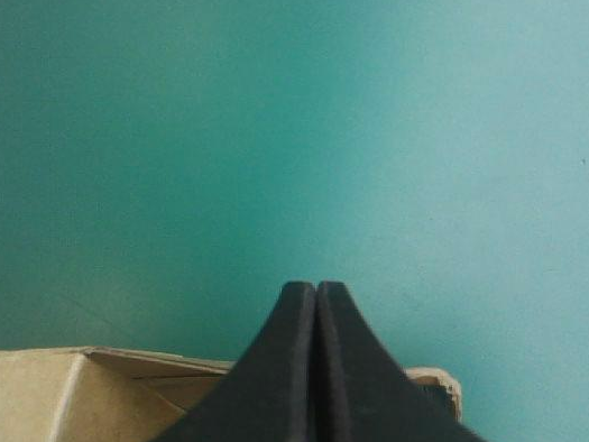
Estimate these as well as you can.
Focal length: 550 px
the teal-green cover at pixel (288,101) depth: 0.37 meters
